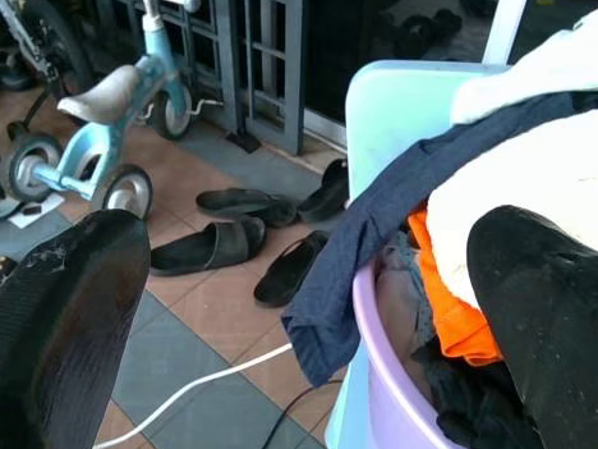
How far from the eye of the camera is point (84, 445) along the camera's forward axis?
2.90 inches

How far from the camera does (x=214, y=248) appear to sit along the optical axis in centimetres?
108.7

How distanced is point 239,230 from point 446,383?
86.9 cm

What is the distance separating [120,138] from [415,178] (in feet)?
3.25

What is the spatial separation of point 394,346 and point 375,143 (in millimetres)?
233

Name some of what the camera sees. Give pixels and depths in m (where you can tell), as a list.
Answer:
- dark blue garment (350, 246): 0.343 m
- purple basin (404, 448)

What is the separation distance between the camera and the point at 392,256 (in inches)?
14.07

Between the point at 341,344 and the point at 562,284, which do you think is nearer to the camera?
the point at 562,284

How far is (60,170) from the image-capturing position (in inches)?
46.15

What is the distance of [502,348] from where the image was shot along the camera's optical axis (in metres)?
0.09

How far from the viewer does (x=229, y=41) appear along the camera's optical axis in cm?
123.5

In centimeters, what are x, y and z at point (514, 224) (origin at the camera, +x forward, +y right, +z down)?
(9.0, 3.7, 0.0)

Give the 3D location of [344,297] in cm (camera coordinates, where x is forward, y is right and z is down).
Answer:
(34.7, 3.0, 4.8)

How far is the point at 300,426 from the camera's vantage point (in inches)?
34.84

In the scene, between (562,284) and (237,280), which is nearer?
(562,284)

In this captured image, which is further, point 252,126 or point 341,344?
point 252,126

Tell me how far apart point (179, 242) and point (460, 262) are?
2.946ft

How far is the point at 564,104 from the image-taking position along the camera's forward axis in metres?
0.31
